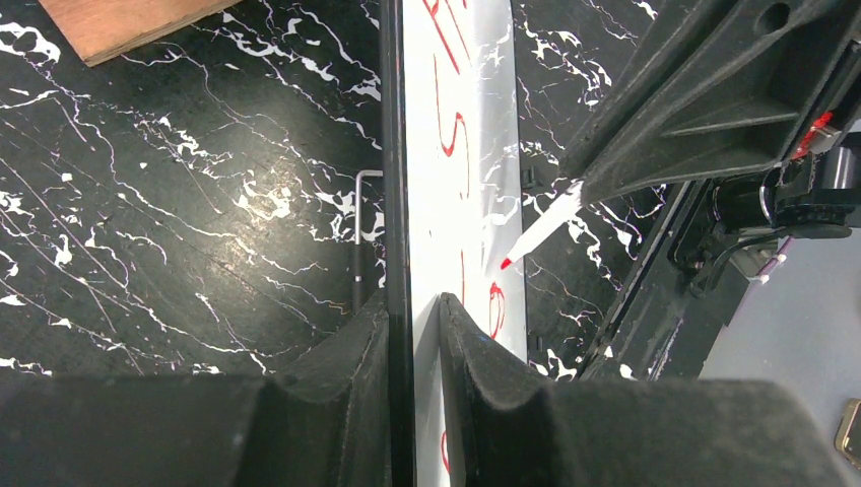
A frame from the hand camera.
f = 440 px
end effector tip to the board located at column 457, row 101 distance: 8.9 cm
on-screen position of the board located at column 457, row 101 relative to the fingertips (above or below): above
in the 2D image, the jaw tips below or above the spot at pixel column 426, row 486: above
